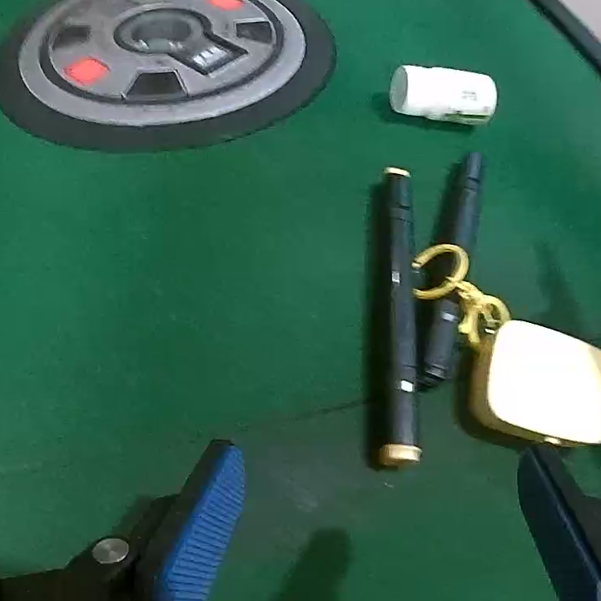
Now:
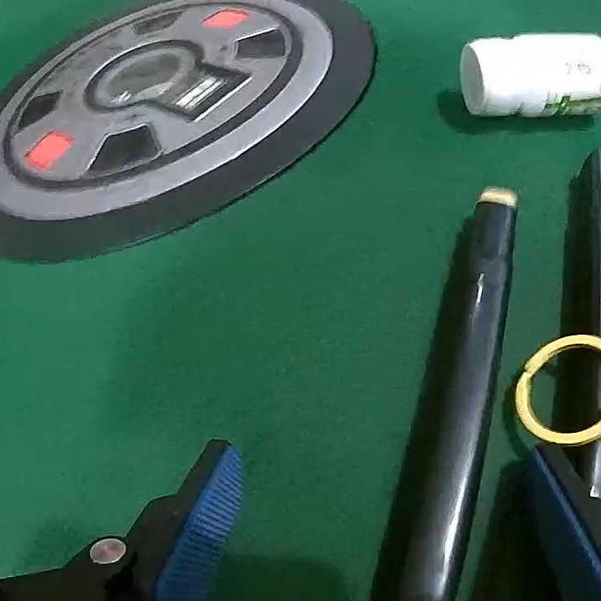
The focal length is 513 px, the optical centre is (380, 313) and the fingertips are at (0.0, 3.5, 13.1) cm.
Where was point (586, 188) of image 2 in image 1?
[460, 169]
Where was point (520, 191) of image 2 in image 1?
[415, 167]
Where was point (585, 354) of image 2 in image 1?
[443, 256]
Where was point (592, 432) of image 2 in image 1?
[440, 291]
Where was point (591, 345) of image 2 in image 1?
[447, 249]
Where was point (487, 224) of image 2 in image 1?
[396, 186]
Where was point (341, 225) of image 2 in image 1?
[305, 166]
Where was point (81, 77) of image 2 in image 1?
[108, 20]
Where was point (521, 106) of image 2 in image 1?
[428, 112]
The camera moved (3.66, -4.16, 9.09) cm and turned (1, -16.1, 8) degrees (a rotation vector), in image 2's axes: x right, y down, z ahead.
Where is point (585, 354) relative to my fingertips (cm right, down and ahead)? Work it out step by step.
Same point in image 1: (443, 256)
Lens distortion: large, but it has little effect on this depth
With the camera's turn undone = (443, 256) rotated by (-1, 16.1, -8) degrees = (589, 242)
Shift in y = 242 - 354 = -112 px
Pixels from centre = 242 - 313 = -71 px
Depth = (focal length * move down - pixels from centre * move ahead) / shift = (513 * (-4.16) - (-71) * 9.09) / (-112) = (-2134.08 - (-645.39)) / (-112) = -1488.69 / (-112) = 13.3 cm
Right of the camera ≈ 5.6 cm
Down from the camera ≈ 1.1 cm
Offset = (right, down, depth) - fingertips = (5.6, 1.1, 13.3) - (0.0, 3.5, 13.1) = (5.6, -2.4, 0.2) cm
Between the fingers? no
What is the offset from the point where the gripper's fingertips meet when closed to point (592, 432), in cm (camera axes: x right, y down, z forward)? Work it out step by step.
Same point in image 1: (440, 291)
Lens distortion: large, but it has little effect on this depth
With the camera's turn undone = (440, 291) rotated by (-1, 16.1, -8) degrees = (591, 279)
Shift in y = 279 - 432 = -153 px
Pixels from centre = 279 - 313 = -34 px
Depth = (focal length * move down - pixels from centre * move ahead) / shift = (513 * (-4.16) - (-34) * 9.09) / (-153) = (-2134.08 - (-309.06)) / (-153) = -1825.02 / (-153) = 11.9 cm
Right of the camera ≈ 5.3 cm
Down from the camera ≈ 3.0 cm
Offset = (right, down, depth) - fingertips = (5.3, 3.0, 11.9) - (0.0, 3.5, 13.1) = (5.3, -0.5, -1.2) cm
Between the fingers? no
